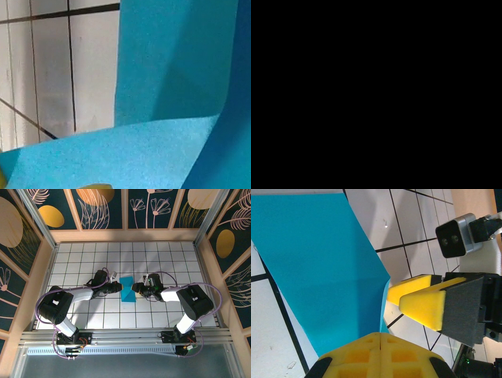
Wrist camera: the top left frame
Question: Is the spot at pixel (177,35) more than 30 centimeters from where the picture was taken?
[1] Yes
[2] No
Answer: 2

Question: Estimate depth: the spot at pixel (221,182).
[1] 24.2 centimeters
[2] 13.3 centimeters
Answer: 2

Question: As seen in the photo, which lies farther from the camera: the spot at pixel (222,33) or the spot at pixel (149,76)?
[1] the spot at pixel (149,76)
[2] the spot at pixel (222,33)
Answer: 1

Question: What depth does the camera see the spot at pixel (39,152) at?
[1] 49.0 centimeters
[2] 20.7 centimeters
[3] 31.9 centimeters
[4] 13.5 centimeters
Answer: 4

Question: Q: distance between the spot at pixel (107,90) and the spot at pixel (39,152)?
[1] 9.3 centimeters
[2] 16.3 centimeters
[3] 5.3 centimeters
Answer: 1

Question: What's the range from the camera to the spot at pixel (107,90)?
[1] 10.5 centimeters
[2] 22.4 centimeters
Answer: 2

